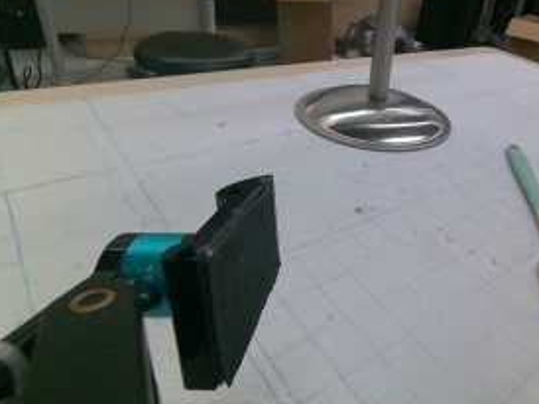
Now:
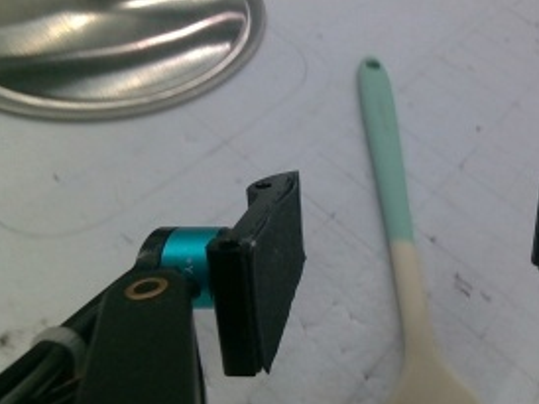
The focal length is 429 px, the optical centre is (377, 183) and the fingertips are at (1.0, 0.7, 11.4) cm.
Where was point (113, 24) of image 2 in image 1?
[380, 116]
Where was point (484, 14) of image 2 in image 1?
out of view
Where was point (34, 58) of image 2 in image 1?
[346, 125]
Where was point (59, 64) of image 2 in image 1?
[357, 128]
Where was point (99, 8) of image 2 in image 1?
[375, 109]
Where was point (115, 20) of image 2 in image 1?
[381, 114]
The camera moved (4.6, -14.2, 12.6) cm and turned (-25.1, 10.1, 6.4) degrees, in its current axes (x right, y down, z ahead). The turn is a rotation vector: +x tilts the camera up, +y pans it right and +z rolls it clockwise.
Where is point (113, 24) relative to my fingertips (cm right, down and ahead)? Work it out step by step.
Same point in image 1: (380, 116)
Lens distortion: small
With the camera's turn undone = (380, 116) rotated by (25.1, -10.1, -6.4) degrees = (274, -105)
Parallax in x = 274 - 113 = 161 px
Pixels from centre = 274 - 377 = -103 px
Depth = (focal length × move right - pixels from centre × move ahead) / parallax = (429 × 4.6 - (-103) × 12.6) / 161 = (1973.4 - (-1297.8)) / 161 = 3271.2 / 161 = 20.3 cm
Right of the camera ≈ -12.7 cm
Down from the camera ≈ -7.6 cm
From the fingertips = (right, down, depth) - fingertips = (-12.7, -7.6, 20.3) - (1.0, 0.7, 11.4) = (-13.7, -8.3, 8.9) cm
Between the fingers? no
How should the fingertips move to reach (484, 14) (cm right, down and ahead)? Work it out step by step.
Same point in image 1: out of view, so can't triangulate
Depth ≈ 27.2 cm
Right of the camera = (x - centre x) × depth / focal length = (484 - 377) × 27.2 / 429 = 6.8 cm
Down from the camera = (y - centre y) × depth / focal length = (14 - 183) × 27.2 / 429 = -10.7 cm
From the fingertips = (right, down, depth) - fingertips = (6.8, -10.7, 27.2) - (1.0, 0.7, 11.4) = (5.8, -11.4, 15.8) cm
Between the fingers? no
